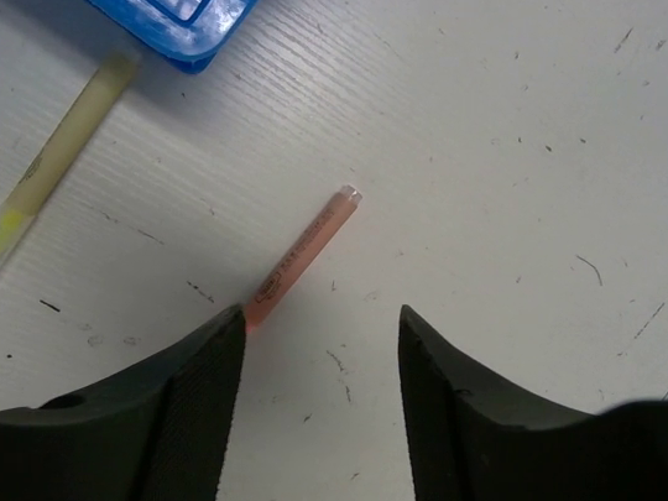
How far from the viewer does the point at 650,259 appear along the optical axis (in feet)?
0.970

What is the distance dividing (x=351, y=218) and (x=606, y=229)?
0.157m

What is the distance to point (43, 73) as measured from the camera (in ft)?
0.638

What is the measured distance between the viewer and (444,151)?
9.65 inches

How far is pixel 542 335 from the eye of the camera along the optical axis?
0.289 meters

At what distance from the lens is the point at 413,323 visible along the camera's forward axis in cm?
13.3

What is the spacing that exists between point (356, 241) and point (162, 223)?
0.304ft

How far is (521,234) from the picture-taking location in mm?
268

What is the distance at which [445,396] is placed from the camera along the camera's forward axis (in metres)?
0.087

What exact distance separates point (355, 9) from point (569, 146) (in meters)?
0.137

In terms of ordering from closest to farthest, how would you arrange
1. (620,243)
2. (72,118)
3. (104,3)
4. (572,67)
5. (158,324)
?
(104,3) → (72,118) → (158,324) → (572,67) → (620,243)

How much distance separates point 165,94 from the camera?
0.681ft

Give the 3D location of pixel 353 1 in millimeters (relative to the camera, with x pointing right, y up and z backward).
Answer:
(9, 111, -217)

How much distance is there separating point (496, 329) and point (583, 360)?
0.235 ft

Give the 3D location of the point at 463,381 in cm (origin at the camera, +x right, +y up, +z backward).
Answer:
(2.4, -2.5, -9.0)

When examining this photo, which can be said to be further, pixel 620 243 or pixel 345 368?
pixel 620 243

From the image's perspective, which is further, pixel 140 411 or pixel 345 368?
pixel 345 368

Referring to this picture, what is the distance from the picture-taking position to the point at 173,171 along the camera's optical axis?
21.6 centimetres

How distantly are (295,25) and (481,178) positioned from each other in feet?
0.392

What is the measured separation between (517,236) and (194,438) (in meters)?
0.218

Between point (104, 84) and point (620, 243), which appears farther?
point (620, 243)

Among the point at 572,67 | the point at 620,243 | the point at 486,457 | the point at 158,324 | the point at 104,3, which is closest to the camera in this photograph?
the point at 486,457

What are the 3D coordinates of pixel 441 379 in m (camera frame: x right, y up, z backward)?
(0.020, -0.025, -0.091)
